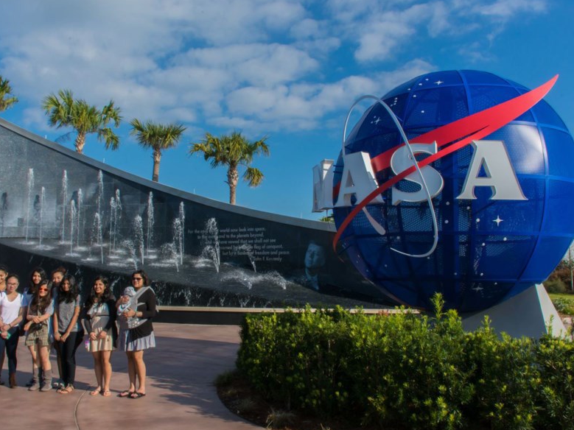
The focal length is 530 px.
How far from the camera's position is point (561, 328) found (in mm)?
7724

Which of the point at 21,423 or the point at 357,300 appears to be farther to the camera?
the point at 357,300

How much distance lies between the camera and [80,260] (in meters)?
18.3

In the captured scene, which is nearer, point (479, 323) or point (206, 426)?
point (206, 426)

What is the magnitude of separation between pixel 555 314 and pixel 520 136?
311 centimetres

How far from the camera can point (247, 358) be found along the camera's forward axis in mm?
6536

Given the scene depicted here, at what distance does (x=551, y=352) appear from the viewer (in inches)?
182

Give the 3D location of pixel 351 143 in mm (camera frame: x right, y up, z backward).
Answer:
(960, 1065, -7885)

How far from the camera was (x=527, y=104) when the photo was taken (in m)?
7.11

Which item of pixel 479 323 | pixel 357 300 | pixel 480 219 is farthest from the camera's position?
pixel 357 300

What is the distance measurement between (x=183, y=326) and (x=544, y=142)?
11547 millimetres

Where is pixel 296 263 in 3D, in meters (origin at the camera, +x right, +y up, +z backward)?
(0.29, -1.50, -16.39)

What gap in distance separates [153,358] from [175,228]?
8533mm

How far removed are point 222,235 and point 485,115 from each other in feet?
37.8

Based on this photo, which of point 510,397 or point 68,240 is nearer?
point 510,397

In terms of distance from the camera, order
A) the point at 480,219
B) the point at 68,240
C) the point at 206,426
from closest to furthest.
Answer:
the point at 206,426 → the point at 480,219 → the point at 68,240

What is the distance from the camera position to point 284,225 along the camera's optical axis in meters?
16.6

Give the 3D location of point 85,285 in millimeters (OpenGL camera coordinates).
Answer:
(-6869, -2404, -17740)

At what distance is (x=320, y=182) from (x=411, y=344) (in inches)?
181

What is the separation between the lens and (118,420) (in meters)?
5.69

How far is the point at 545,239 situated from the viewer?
22.9 ft

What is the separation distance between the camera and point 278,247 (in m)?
16.6

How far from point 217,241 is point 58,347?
10181 millimetres
